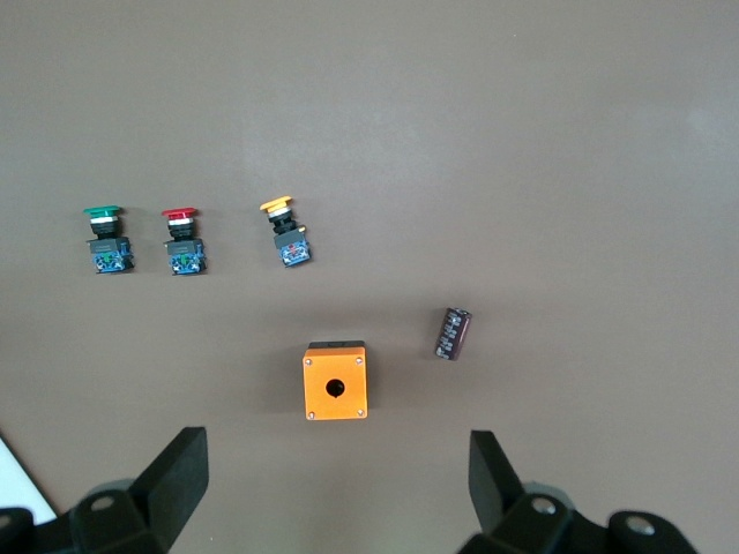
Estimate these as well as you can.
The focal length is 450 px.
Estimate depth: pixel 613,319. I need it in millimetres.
~581 millimetres
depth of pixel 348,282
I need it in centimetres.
~56.5 centimetres
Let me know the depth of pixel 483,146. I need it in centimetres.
~54.5 centimetres
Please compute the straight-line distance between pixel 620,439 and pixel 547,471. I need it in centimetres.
~10.8 centimetres
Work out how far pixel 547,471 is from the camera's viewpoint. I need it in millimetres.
~610 millimetres
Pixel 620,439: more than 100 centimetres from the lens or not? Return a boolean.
false
